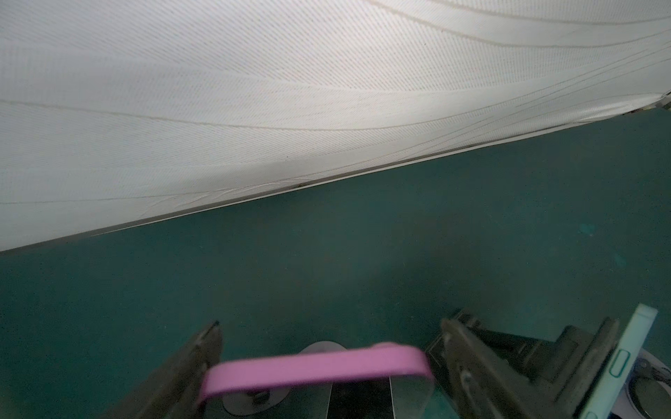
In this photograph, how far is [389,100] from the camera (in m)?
0.231

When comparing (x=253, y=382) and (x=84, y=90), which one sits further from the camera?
(x=84, y=90)

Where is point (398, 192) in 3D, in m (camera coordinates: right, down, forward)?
(0.086, -0.011, 0.302)

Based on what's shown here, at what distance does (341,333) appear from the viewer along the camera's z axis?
228 millimetres

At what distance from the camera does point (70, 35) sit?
0.126 meters

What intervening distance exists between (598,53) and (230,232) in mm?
456

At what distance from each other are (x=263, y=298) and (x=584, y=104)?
53.1cm

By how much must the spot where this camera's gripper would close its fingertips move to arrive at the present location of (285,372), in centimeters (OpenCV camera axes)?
(-1.2, -0.6, -2.9)

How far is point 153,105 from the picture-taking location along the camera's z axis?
0.171m

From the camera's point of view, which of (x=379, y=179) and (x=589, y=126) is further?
(x=589, y=126)

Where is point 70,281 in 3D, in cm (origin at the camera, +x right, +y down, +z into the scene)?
(-26.8, 7.7, 24.1)

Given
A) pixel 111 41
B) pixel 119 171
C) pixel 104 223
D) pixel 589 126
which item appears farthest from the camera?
pixel 589 126

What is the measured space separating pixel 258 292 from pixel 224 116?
16.1 cm

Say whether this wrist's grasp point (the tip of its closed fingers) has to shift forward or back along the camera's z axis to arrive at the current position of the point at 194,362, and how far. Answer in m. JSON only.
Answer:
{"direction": "back", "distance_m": 0.019}

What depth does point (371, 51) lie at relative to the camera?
0.597 feet

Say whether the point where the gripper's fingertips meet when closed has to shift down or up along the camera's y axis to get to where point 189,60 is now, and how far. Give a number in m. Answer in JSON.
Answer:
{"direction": "up", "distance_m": 0.136}

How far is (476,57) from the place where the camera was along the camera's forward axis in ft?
0.707

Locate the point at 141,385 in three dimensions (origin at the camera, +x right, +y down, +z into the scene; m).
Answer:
(-0.051, 0.046, 0.063)

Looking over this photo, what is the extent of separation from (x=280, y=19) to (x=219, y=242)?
0.697 feet

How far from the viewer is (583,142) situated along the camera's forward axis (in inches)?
13.85

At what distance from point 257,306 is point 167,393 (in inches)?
7.15

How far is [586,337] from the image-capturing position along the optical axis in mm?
125

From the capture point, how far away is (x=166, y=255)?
0.839 feet

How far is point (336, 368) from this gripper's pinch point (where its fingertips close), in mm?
29

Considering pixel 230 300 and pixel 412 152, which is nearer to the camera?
pixel 230 300

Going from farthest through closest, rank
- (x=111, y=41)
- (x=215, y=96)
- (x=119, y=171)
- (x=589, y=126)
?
(x=589, y=126), (x=119, y=171), (x=215, y=96), (x=111, y=41)

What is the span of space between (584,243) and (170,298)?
0.468 m
